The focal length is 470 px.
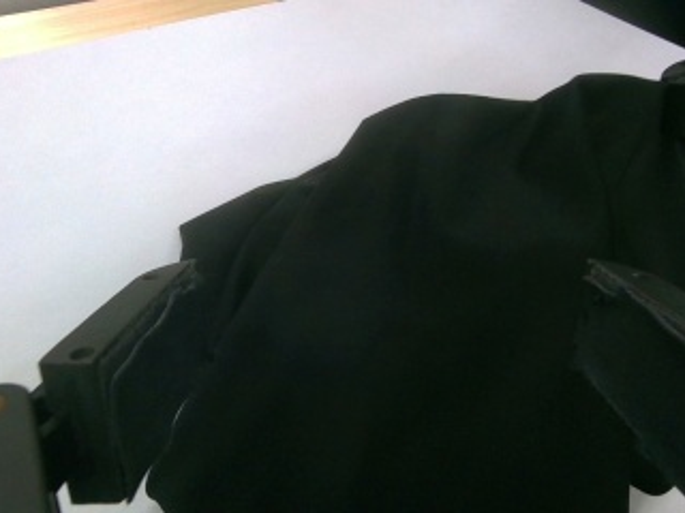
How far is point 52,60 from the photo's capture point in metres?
0.281

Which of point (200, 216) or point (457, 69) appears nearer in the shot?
point (200, 216)

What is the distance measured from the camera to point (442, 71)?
0.340m

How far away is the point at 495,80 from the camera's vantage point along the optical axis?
344 millimetres

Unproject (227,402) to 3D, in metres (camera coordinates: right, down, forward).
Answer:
(-0.035, 0.044, 0.140)

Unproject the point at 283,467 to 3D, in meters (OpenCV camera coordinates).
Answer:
(-0.016, 0.059, 0.129)

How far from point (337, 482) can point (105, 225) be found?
155 mm

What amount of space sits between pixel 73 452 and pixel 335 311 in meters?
0.094

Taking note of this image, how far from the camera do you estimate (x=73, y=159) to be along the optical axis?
0.761 ft

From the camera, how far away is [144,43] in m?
0.308

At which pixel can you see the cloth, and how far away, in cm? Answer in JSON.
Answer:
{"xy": [424, 266], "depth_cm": 16.1}

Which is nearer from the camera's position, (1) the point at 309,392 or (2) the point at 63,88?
(1) the point at 309,392

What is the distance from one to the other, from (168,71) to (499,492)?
0.948ft

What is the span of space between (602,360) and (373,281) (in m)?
0.083

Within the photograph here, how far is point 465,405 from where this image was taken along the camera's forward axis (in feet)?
0.444

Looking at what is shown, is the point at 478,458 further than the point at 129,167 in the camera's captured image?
No

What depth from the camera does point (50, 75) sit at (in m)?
0.271

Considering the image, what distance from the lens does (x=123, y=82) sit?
0.278m
